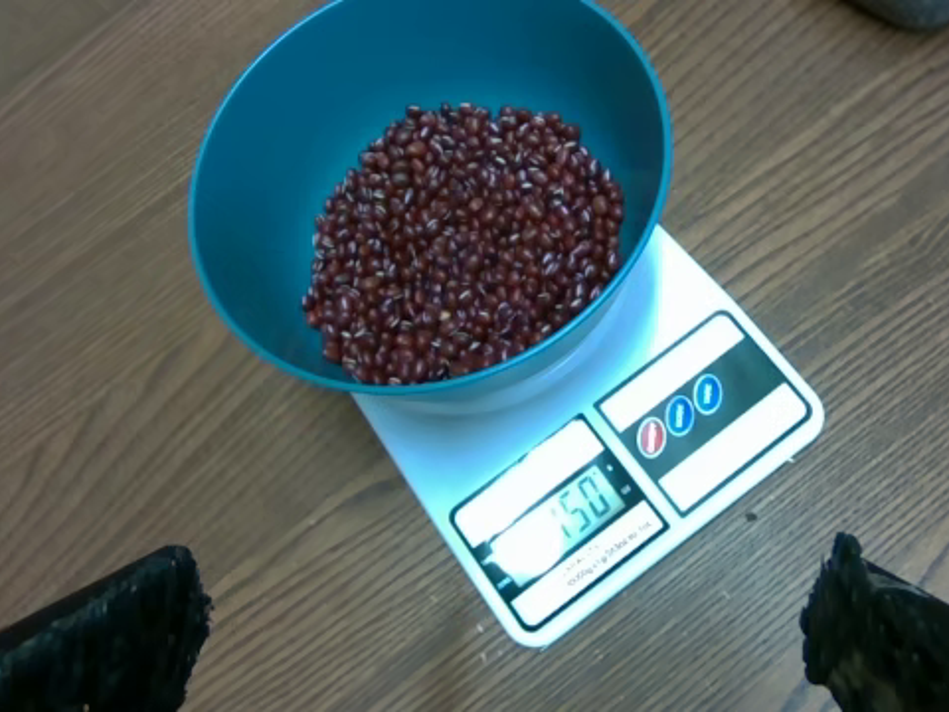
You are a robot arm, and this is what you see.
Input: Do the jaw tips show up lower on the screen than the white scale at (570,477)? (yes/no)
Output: Yes.
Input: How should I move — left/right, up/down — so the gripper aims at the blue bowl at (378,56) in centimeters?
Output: 5.7 left, then 6.8 up
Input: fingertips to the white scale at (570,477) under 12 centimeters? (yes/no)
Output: No.
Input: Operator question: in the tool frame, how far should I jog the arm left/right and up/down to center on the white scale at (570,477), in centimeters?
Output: 2.1 right, then 8.3 down
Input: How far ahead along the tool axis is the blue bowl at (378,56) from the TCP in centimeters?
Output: 21.8
